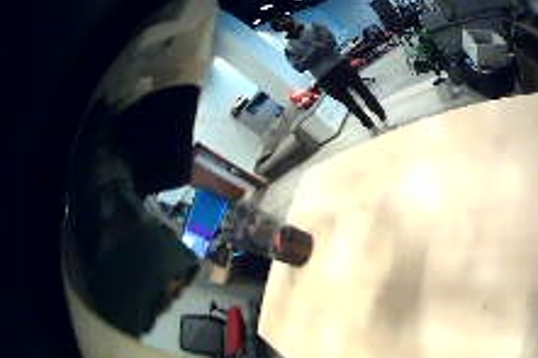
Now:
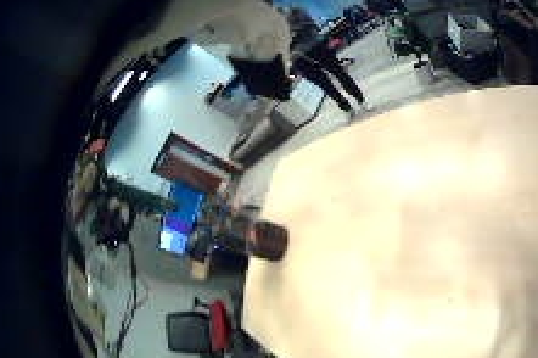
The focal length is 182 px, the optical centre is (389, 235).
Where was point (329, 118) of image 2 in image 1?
[352, 135]
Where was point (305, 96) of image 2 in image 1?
[329, 113]
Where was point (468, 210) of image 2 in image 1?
[495, 215]
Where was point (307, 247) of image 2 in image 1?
[331, 254]
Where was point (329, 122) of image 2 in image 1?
[352, 139]
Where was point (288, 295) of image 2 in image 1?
[309, 302]
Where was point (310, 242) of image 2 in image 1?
[334, 249]
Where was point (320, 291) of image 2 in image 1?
[342, 297]
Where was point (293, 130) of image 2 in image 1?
[316, 147]
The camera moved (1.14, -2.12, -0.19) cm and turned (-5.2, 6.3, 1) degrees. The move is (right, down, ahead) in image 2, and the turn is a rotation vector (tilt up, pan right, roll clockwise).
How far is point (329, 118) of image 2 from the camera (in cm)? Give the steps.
Match in image 1: (352, 135)
Lens distortion: too large to triangulate
Estimated depth ≈ 212.1 cm
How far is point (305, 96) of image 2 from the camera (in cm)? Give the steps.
Match in image 1: (329, 113)
Lens distortion: too large to triangulate
Estimated depth ≈ 209.6 cm
